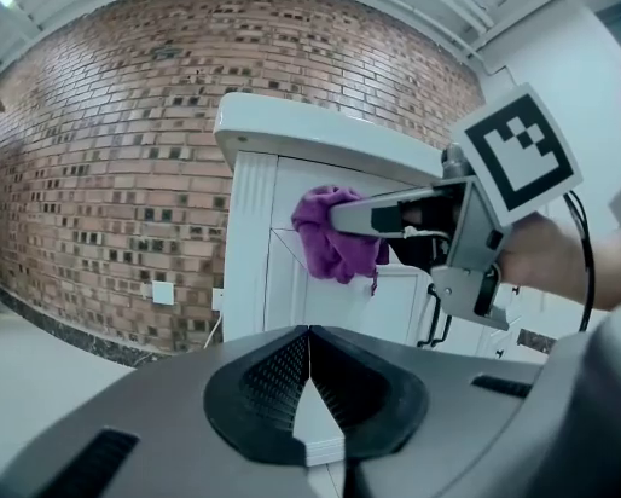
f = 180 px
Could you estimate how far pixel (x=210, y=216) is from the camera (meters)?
0.604 m.

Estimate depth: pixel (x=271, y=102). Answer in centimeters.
15.4 cm.

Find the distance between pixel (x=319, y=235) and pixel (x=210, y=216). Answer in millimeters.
569 mm.

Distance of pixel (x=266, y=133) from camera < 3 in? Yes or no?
No.

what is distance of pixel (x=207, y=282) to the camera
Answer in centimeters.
61.9 cm.

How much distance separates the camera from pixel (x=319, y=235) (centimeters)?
18.3 cm.

